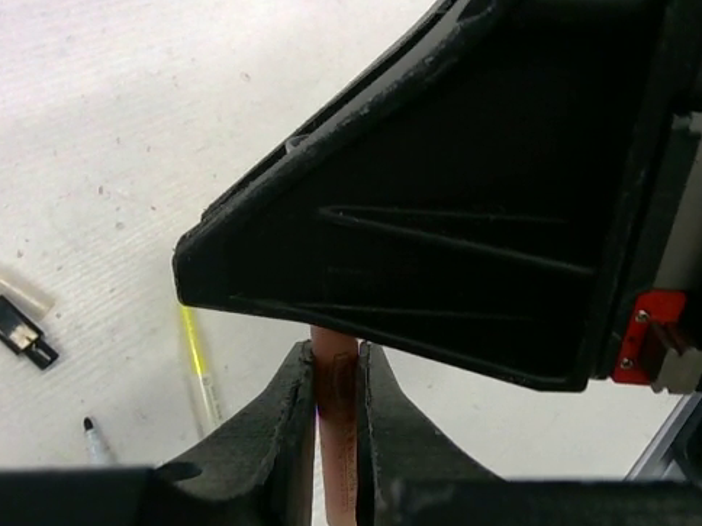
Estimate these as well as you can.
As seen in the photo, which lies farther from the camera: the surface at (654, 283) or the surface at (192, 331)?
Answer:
surface at (192, 331)
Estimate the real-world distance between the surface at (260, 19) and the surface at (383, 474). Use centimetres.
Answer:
30.9
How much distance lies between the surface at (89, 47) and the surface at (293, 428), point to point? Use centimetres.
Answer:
25.9
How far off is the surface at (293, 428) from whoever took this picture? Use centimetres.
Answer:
9.4
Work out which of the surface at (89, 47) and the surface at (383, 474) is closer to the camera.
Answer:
surface at (383, 474)
